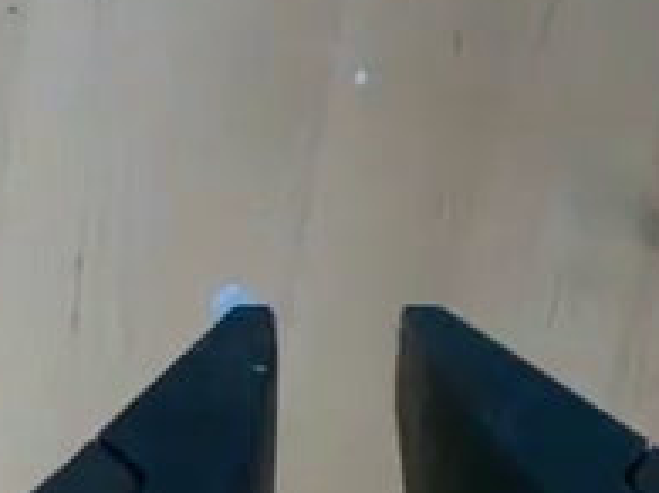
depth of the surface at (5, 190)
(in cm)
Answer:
About 32.8 cm
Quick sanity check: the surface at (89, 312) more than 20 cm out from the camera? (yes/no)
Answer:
Yes
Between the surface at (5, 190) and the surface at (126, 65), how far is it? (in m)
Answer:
About 0.054 m
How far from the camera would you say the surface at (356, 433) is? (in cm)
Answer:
About 33.7 cm
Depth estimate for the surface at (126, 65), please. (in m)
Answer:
About 0.319 m
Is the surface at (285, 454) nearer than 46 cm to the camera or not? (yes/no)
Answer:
Yes
